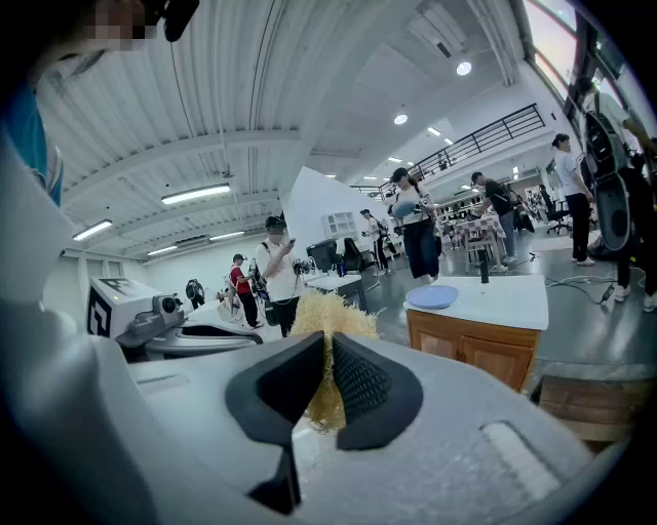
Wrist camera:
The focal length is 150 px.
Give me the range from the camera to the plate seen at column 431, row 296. Roughly 0.64 meters.
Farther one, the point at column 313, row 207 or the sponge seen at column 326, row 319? The point at column 313, row 207.
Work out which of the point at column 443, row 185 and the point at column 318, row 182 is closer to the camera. The point at column 318, row 182.
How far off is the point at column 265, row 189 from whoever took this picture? Roughly 3.15 meters.
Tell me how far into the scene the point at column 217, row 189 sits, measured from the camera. Roughly 1.96 meters.
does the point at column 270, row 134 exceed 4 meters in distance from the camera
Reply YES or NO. NO.
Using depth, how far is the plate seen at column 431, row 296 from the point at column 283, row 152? Roughly 2.66 meters.
